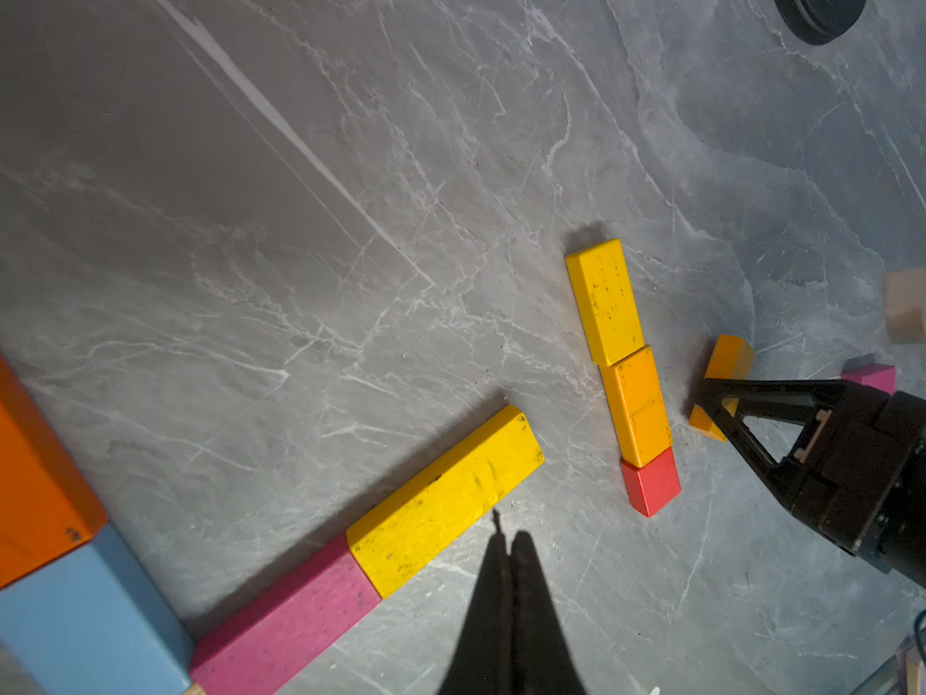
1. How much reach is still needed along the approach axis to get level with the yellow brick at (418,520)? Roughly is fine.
around 61mm
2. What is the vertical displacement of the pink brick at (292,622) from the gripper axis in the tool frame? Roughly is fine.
down by 81mm
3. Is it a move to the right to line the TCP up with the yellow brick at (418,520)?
no
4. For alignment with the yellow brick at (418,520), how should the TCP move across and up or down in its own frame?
left by 42mm, down by 64mm
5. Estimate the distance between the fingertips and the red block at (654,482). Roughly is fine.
around 173mm
